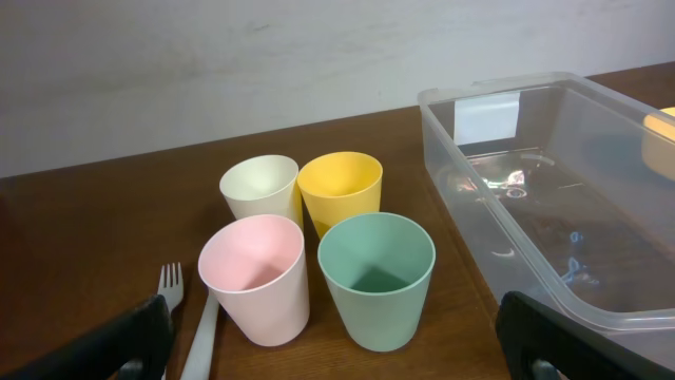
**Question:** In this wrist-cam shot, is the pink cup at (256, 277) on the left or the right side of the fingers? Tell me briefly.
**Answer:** Left.

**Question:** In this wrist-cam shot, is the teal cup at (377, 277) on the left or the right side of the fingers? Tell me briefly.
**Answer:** Right.

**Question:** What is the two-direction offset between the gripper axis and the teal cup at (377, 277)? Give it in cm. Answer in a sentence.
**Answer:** It's 3.2 cm to the right and 11.8 cm down in the gripper's frame.

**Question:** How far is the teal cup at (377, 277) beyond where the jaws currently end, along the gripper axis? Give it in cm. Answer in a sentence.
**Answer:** The teal cup at (377, 277) is 15.4 cm ahead.

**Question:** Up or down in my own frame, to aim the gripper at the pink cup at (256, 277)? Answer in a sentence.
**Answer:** For pointing at the pink cup at (256, 277), the required vertical shift in the tool frame is down.

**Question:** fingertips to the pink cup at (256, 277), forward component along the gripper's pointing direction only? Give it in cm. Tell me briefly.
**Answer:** About 15.9 cm, forward only.

